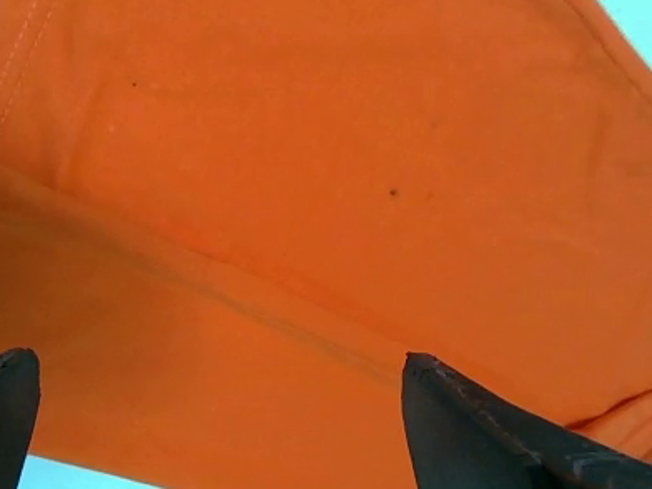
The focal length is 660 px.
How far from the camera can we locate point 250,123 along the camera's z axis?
0.278m

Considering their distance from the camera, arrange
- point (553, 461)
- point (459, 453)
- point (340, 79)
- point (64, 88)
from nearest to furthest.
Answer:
point (553, 461)
point (459, 453)
point (64, 88)
point (340, 79)

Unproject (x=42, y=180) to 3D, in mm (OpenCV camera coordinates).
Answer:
(-110, -25, 244)

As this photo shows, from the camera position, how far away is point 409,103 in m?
0.313

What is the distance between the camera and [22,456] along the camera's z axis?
132mm

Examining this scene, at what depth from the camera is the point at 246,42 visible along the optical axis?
0.266 metres

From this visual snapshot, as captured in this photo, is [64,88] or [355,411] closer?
[64,88]

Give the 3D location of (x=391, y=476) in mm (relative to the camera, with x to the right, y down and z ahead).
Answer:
(40, 141, 396)

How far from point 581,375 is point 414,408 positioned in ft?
1.136

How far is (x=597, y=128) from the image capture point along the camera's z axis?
1.232 ft

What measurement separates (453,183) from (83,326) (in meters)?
0.193

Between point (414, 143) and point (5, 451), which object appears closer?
point (5, 451)

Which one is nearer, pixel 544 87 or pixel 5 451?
pixel 5 451

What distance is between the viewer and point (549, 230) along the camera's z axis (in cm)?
38.6

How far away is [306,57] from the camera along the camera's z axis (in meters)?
0.281

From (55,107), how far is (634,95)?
0.302 m

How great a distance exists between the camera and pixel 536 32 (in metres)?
0.333

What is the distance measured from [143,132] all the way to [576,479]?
0.717 ft

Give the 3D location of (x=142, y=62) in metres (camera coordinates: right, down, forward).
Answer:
(-0.071, -0.070, 0.249)

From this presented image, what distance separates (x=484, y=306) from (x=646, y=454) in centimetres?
23.2

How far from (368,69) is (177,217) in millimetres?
106

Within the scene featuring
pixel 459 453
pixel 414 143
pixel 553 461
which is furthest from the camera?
pixel 414 143

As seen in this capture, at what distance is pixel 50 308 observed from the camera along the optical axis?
0.854ft
